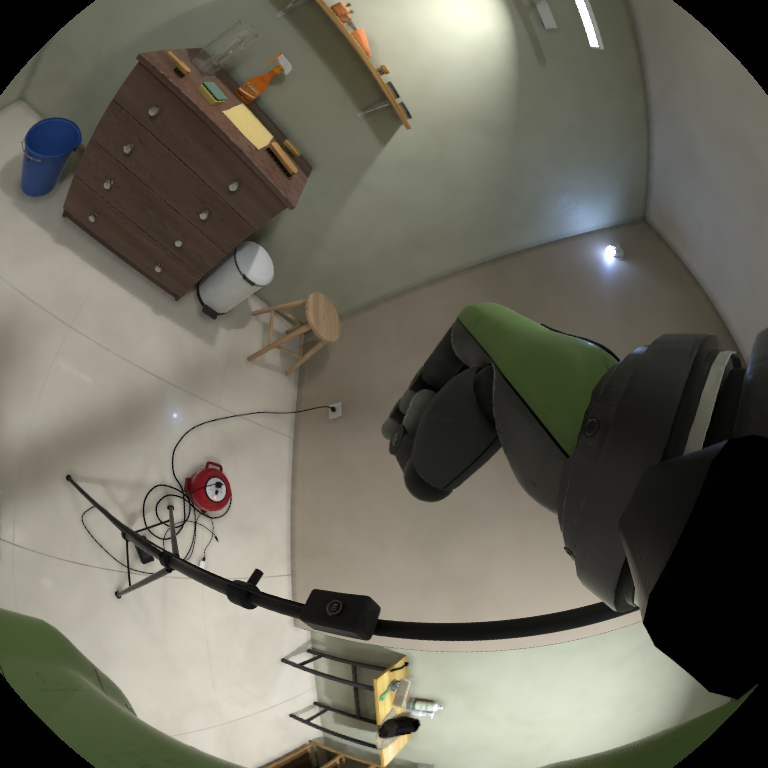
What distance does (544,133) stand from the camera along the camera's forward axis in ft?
2.625

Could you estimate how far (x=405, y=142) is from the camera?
0.918 meters

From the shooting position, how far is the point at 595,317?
42.29 inches

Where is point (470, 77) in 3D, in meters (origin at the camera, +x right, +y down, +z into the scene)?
(0.335, -1.187, 0.628)

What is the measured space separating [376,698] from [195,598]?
2.760 ft

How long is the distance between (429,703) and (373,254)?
2320mm

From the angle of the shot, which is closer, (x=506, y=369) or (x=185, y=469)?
(x=506, y=369)

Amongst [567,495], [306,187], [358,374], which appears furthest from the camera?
[358,374]

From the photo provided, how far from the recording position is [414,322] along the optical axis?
5.173 feet

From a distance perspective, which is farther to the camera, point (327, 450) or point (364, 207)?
point (327, 450)

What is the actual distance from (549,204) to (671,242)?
80.2 cm

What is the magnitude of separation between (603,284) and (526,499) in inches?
43.46

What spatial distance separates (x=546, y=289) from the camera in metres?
1.257

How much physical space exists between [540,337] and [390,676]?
4.747 feet

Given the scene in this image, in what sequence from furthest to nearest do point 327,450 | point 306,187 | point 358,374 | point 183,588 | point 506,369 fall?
point 358,374 > point 327,450 > point 306,187 > point 183,588 > point 506,369

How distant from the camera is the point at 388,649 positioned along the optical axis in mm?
991

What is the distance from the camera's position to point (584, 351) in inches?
2.38

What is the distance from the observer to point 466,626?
172mm

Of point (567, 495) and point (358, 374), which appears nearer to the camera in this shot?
point (567, 495)

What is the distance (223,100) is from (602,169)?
1.670 metres

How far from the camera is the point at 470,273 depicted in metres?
1.532

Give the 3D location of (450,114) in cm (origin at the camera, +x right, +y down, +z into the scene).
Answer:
(27.0, -109.4, 79.1)

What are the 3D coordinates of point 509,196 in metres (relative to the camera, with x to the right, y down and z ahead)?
(0.621, -0.928, 1.131)
